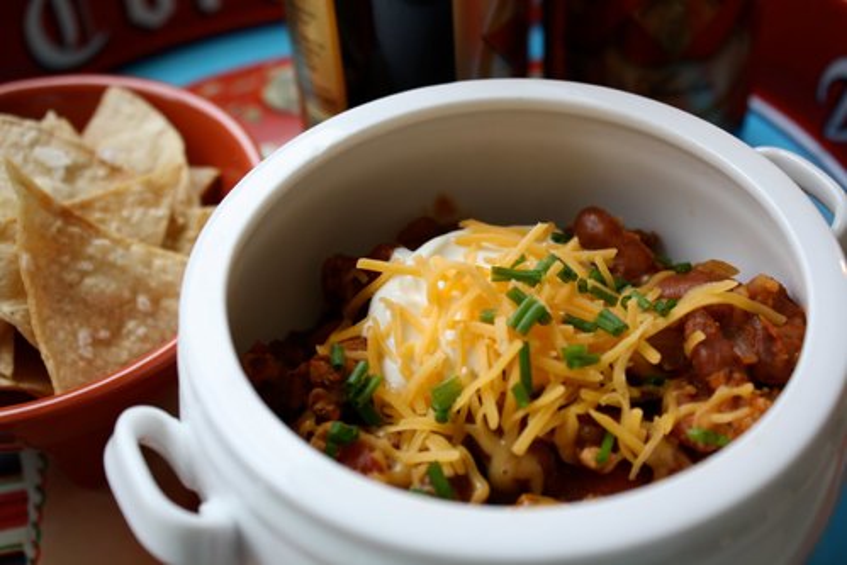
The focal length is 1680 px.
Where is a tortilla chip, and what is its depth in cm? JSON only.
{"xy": [90, 289], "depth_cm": 33.6}
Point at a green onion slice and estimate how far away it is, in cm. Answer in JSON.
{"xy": [364, 392], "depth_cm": 27.0}
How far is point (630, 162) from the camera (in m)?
0.301
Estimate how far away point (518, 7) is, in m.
0.359
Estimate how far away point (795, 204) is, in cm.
27.1
